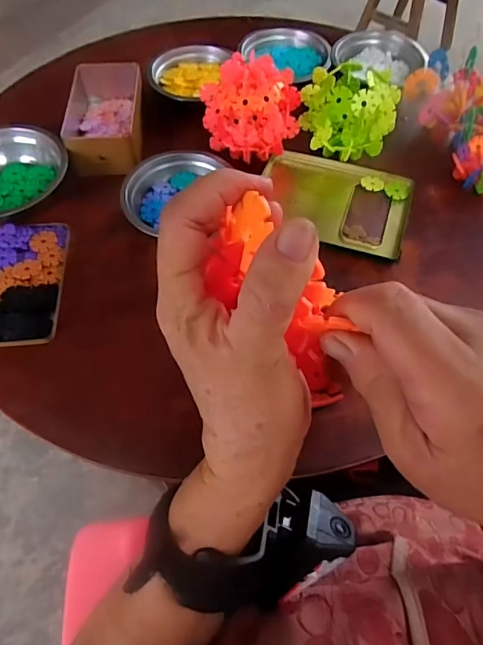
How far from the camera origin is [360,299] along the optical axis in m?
0.16

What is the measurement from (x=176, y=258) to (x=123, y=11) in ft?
6.58

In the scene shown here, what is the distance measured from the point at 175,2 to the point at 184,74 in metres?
1.44

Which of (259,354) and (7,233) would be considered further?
(7,233)

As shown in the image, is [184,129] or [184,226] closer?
[184,226]

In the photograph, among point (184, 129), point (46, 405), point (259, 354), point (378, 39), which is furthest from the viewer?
point (184, 129)

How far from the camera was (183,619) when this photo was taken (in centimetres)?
22.4

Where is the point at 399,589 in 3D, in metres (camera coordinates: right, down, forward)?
(0.083, 0.140, 0.236)

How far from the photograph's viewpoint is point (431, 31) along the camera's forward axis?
5.075 feet

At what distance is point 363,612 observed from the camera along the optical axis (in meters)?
0.23

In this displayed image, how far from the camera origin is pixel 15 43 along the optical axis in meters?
1.59

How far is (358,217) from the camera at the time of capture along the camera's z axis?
56.7cm

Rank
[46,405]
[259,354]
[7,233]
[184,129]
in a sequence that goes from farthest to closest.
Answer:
[184,129], [7,233], [46,405], [259,354]

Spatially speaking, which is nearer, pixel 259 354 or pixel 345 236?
pixel 259 354

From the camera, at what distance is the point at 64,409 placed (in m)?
0.45

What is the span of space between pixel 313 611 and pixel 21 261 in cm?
47.4

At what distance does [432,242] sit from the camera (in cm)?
55.6

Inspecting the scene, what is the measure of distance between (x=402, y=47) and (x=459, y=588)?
0.72m

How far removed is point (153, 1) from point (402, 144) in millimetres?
1640

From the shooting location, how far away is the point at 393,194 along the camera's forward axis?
1.914ft

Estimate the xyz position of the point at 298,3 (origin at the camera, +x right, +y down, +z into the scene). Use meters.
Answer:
(0.230, -1.294, 1.825)

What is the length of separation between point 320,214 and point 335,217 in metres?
0.02

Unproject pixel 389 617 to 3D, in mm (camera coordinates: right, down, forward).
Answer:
(74, 147, 223)
